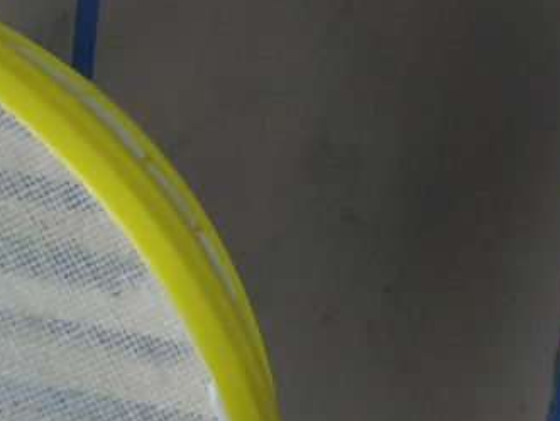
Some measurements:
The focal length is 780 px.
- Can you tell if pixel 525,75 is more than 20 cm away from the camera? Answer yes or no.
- Yes
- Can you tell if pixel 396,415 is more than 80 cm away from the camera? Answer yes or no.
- No
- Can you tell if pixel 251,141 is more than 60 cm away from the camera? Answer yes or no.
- No
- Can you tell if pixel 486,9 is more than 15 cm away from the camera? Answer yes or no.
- Yes
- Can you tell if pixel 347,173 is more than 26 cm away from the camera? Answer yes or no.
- Yes
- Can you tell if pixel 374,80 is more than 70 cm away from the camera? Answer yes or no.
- No
